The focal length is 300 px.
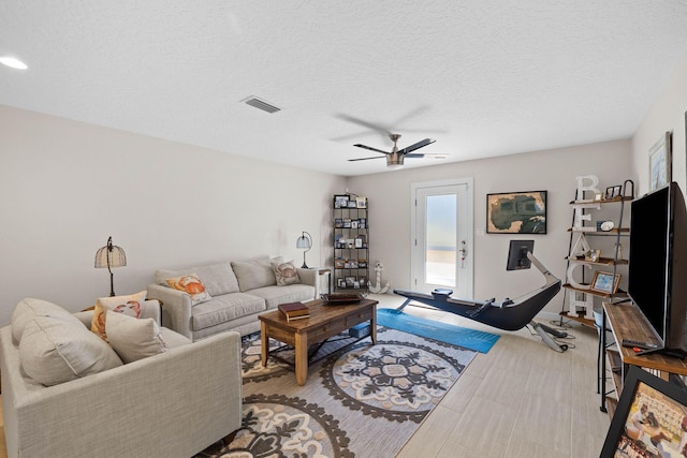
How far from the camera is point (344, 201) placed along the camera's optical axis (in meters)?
6.12

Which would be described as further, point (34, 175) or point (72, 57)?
point (34, 175)

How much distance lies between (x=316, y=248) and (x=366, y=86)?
158 inches

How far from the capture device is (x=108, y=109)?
284 centimetres

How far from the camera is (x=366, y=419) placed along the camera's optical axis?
2.14 m

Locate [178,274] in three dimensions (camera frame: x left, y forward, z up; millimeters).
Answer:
(2032, 3645, -556)

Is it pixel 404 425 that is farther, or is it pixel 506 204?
pixel 506 204

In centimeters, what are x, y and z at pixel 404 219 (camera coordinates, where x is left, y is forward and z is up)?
(-120, 582, 19)

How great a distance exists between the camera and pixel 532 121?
3.15 metres

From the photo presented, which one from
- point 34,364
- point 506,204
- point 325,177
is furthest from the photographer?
point 325,177

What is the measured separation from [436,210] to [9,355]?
17.3ft

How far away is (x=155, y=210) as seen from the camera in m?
3.74

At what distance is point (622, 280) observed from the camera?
149 inches

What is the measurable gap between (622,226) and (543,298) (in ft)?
5.25

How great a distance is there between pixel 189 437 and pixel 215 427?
156 mm

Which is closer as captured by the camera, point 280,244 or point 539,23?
point 539,23

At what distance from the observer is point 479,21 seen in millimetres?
1611

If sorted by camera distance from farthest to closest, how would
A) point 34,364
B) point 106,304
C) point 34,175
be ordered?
point 34,175 → point 106,304 → point 34,364

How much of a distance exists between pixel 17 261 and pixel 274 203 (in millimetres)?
3133

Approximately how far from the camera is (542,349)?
130 inches

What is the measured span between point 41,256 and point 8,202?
1.87ft

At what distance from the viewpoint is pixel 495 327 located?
11.9 ft

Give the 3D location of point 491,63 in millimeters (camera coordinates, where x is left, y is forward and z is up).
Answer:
(-1010, 2021, 1131)
